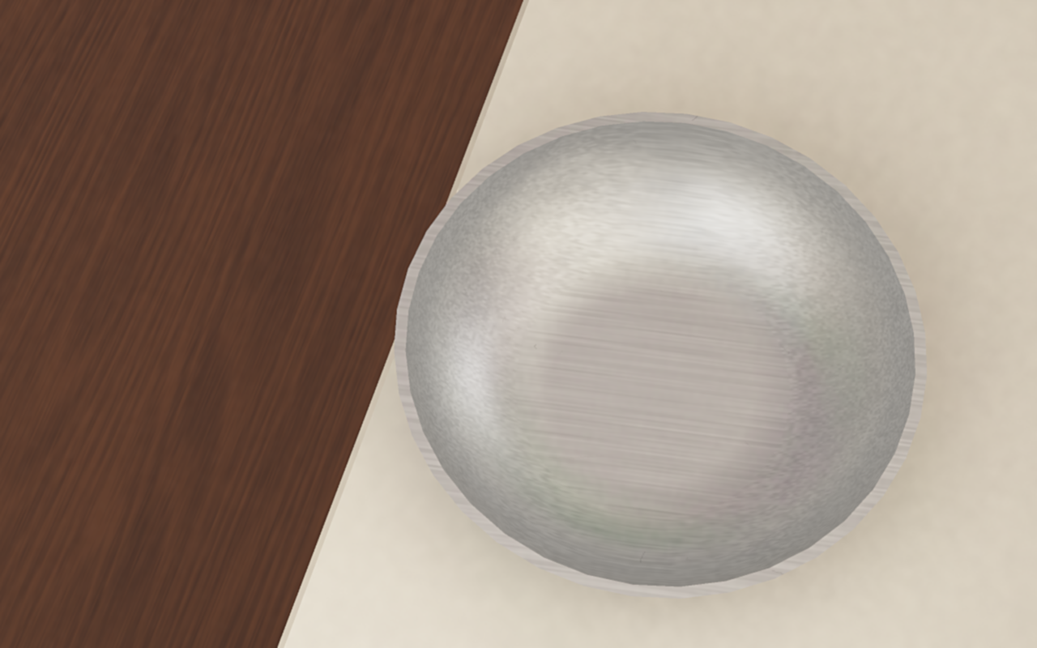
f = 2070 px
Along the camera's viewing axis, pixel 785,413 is 56.5 centimetres out.
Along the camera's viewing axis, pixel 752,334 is 57.5 centimetres out.
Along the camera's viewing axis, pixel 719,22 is 62.2 centimetres out.
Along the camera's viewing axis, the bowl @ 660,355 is 57.2 centimetres out.
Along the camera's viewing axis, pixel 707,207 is 58.1 centimetres out.
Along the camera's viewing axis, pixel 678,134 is 57.1 centimetres out.
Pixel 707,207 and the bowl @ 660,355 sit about 4.4 centimetres from each other.
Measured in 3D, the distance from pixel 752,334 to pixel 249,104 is 85.9 centimetres.
